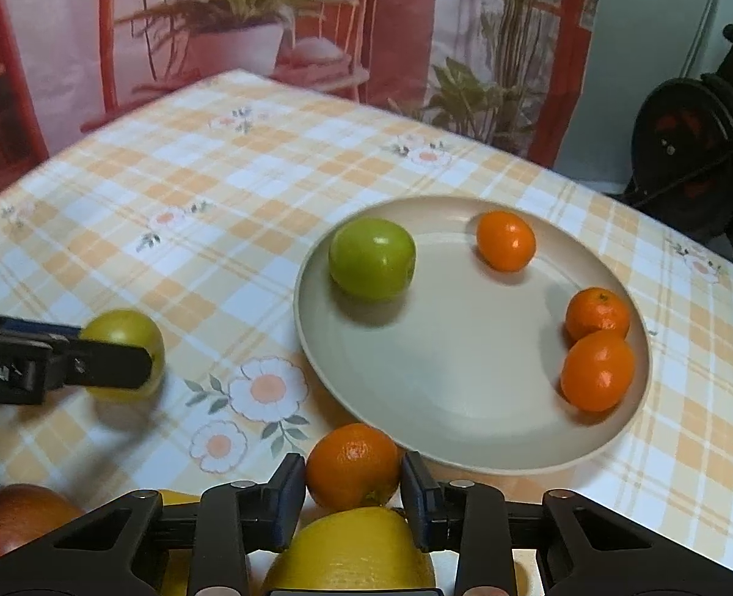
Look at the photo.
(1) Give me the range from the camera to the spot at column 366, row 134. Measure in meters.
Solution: ~0.423 m
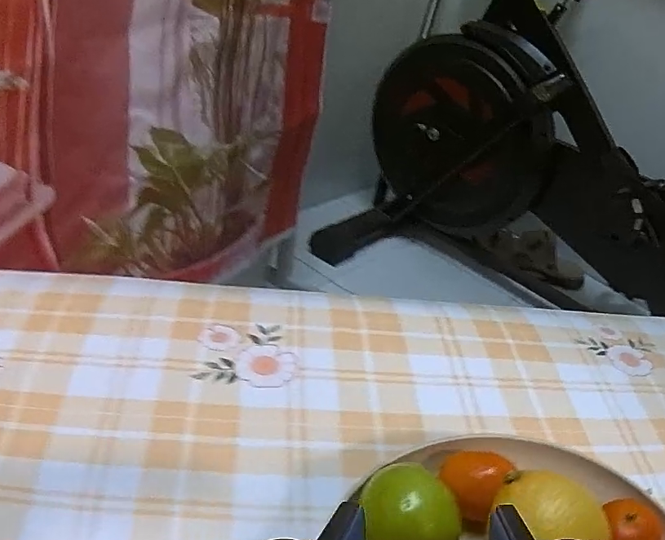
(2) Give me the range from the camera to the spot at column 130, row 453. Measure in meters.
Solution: ~0.294 m
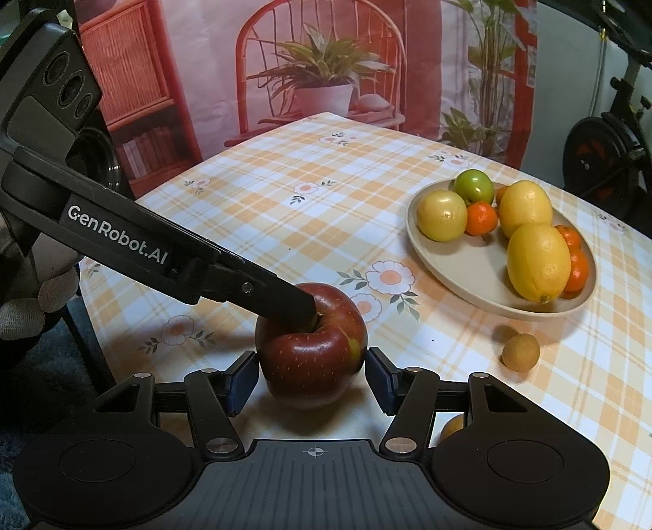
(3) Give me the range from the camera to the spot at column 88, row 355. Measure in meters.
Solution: ~0.211 m
